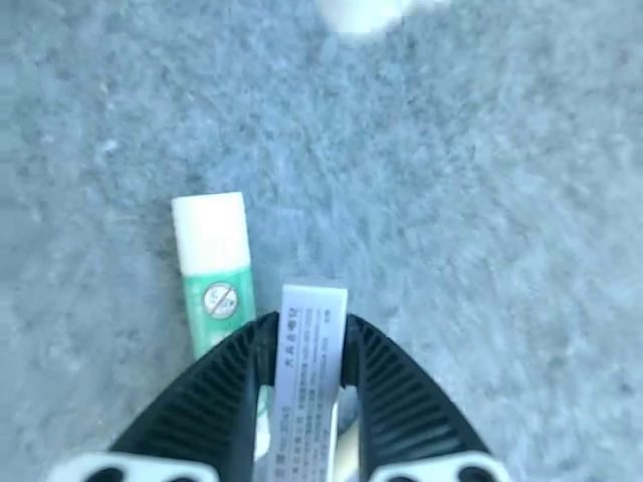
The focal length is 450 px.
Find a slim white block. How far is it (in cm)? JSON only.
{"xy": [311, 393], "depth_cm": 11.5}
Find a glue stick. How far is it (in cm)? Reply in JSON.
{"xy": [213, 266], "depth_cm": 12.6}
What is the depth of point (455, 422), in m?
0.087
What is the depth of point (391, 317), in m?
0.147
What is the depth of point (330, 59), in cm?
13.4
